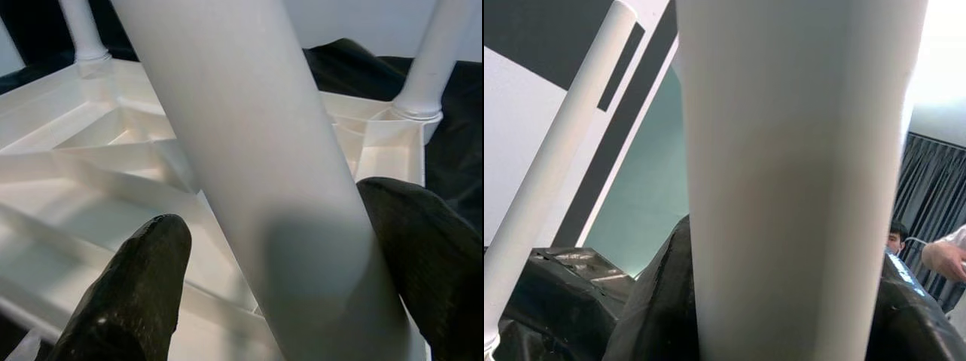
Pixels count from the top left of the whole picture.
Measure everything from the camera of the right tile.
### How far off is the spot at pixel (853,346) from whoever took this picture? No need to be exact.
2 inches

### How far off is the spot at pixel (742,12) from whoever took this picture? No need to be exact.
2 inches

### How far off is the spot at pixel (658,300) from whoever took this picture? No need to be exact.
2 inches

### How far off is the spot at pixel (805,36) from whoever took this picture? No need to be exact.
2 inches

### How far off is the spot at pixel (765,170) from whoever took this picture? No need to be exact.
2 inches

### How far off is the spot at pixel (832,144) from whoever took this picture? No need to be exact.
2 inches

